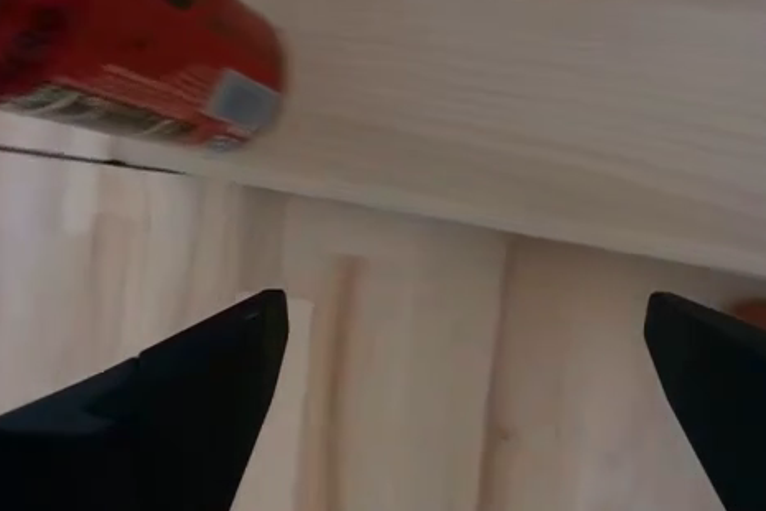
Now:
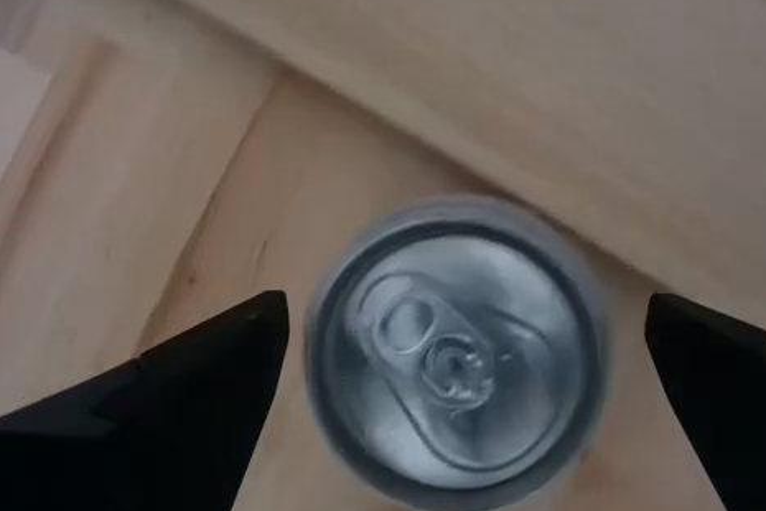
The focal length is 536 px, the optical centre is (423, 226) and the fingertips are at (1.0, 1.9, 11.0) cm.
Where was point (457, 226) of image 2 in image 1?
out of view
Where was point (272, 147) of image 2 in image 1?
[533, 311]
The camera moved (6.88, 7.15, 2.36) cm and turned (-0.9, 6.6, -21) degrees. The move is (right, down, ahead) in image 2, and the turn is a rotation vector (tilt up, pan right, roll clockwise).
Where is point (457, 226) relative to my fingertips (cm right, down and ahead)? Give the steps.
In image 1: out of view, so can't triangulate
Depth ≈ 9.0 cm
Right of the camera = (x - centre x) * depth / focal length = (457 - 423) * 9.0 / 536 = 0.6 cm
Down from the camera = (y - centre y) * depth / focal length = (226 - 226) * 9.0 / 536 = 0.0 cm
Offset = (right, down, depth) - fingertips = (0.6, 0.0, 9.0) - (1.0, 1.9, 11.0) = (-0.4, -1.9, -2.0) cm
Between the fingers? no
